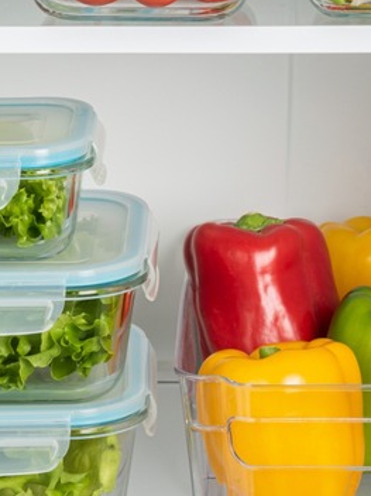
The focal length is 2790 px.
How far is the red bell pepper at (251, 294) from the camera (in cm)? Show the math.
Edges: (190, 295), (332, 268)
Real size ~ 7.8 cm
Apparent size = sqrt((332 - 190)**2 + (295 - 268)**2) = 145 px
Depth = focal length * real size / apparent size = 2790 * 7.8 / 145 = 150.1 cm
